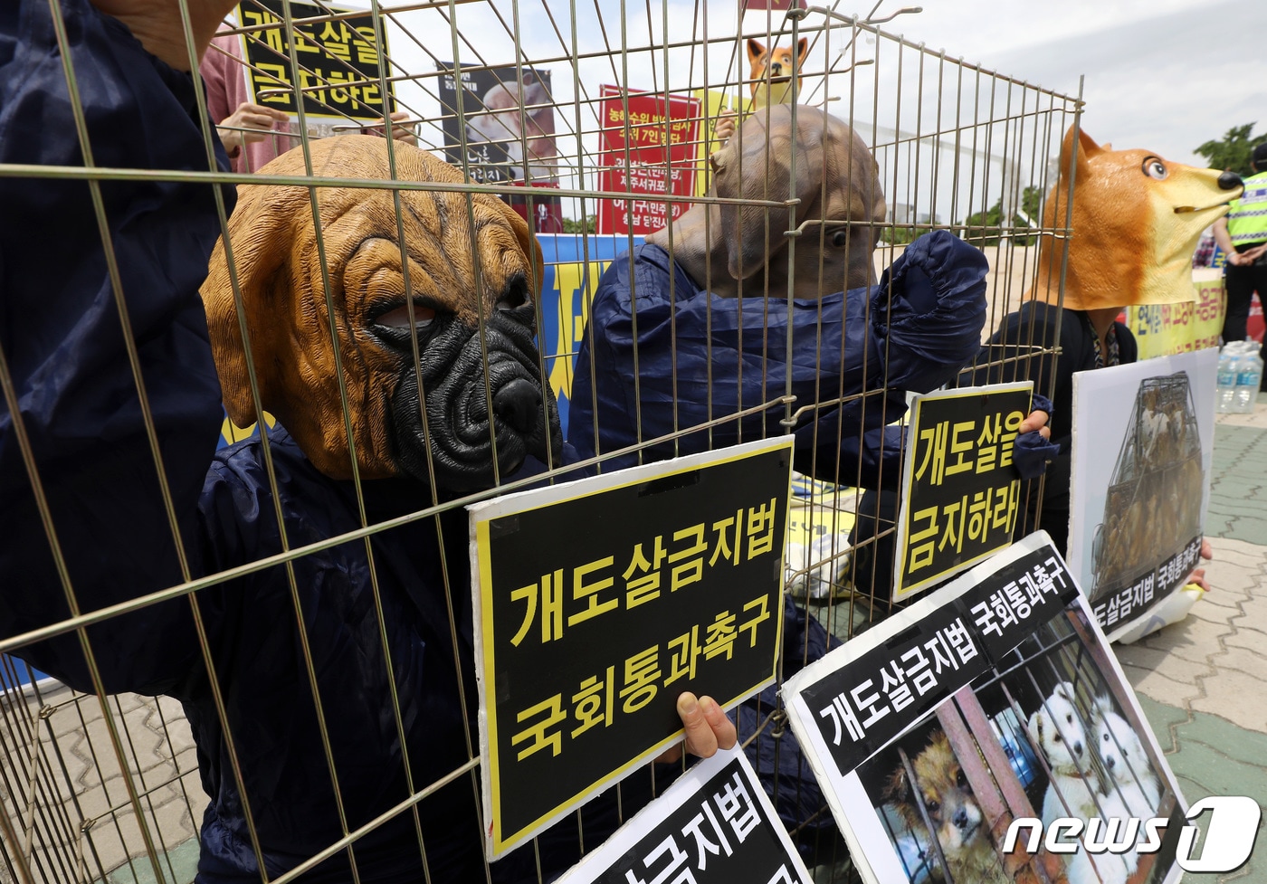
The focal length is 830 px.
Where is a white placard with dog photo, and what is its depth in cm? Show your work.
Position in the image: (1139, 485)
Opposite edges: (1121, 637), (1155, 358)
Apparent size = √((1155 − 1121)² + (637 − 358)²) = 281 px
True size ≈ 53.7 cm
Depth = focal length × true size / apparent size = 830 × 53.7 / 281 = 158.6 cm
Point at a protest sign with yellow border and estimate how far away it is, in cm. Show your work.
Position in the image: (618, 620)
Opposite edges: (485, 843), (782, 437)
Apparent size = √((782 − 485)² + (843 − 437)²) = 503 px
True size ≈ 45.0 cm
Depth = focal length × true size / apparent size = 830 × 45.0 / 503 = 74.3 cm
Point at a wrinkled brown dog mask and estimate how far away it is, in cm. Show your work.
Position in the image: (384, 320)
Opposite edges: (240, 189), (557, 460)
Apparent size = √((557 − 240)² + (460 − 189)²) = 417 px
True size ≈ 37.3 cm
Depth = focal length × true size / apparent size = 830 × 37.3 / 417 = 74.2 cm
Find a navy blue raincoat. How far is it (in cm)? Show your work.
Position in the image: (754, 364)
Opposite edges: (576, 379), (978, 337)
Apparent size = √((978 − 576)² + (379 − 337)²) = 404 px
True size ≈ 53.9 cm
Depth = focal length × true size / apparent size = 830 × 53.9 / 404 = 110.7 cm
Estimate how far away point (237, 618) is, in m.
0.758
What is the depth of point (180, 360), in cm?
57.7
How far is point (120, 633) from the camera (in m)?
0.638
